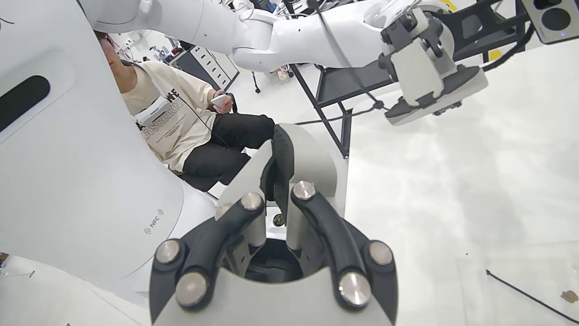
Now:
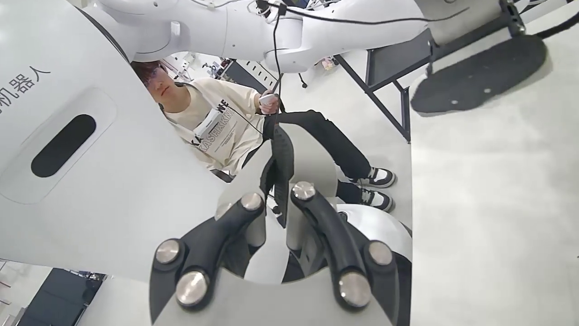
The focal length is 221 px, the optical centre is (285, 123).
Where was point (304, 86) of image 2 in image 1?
[257, 91]
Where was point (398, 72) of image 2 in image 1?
[343, 95]
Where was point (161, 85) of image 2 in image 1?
[108, 59]
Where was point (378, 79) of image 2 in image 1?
[326, 97]
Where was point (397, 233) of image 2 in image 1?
hidden
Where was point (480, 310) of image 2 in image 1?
hidden
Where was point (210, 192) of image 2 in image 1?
[156, 181]
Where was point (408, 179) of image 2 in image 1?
[344, 189]
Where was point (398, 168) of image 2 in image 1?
hidden
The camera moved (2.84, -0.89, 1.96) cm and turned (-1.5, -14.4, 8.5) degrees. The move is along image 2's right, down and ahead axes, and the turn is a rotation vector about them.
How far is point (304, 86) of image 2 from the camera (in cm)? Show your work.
Same point in image 1: (257, 91)
Lens distortion: small
Corrected for the turn = (257, 91) rotated by (1.5, 14.4, -8.5) degrees = (308, 86)
Shift in x = 308 - 304 = 4 px, too small to triangulate
Depth by eye ≈ 210.8 cm
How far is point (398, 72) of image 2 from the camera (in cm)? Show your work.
Same point in image 1: (343, 95)
Lens distortion: small
Corrected for the turn = (343, 95) rotated by (1.5, 14.4, -8.5) degrees = (402, 72)
Shift in x = 402 - 398 = 4 px, too small to triangulate
Depth by eye ≈ 76.7 cm
